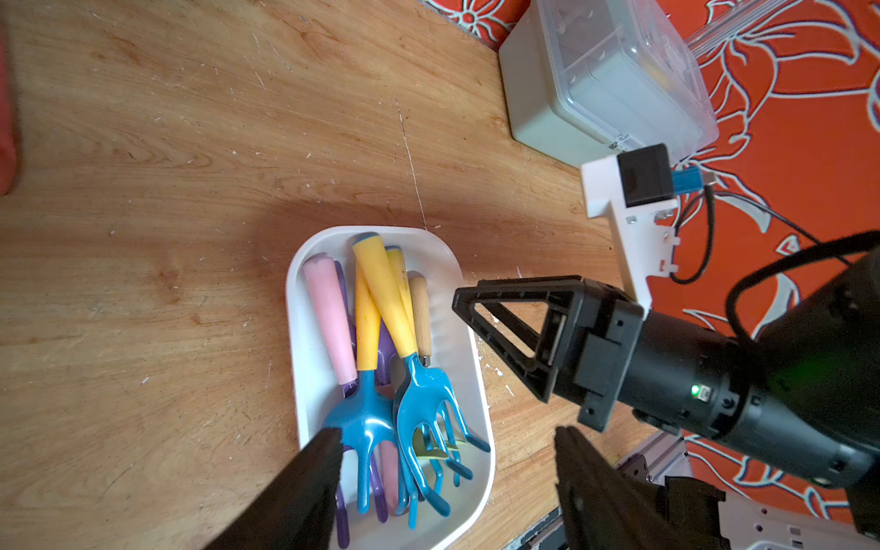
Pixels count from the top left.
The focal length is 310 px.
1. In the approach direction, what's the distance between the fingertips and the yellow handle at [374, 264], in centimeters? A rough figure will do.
The yellow handle at [374, 264]: 18 centimeters.
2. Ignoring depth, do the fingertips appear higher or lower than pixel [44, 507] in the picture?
In the picture, the fingertips appear higher than pixel [44, 507].
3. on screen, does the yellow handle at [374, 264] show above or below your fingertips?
The yellow handle at [374, 264] appears above the fingertips in the image.
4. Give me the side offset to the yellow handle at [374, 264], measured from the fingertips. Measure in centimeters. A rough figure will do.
Roughly 6 centimeters left.
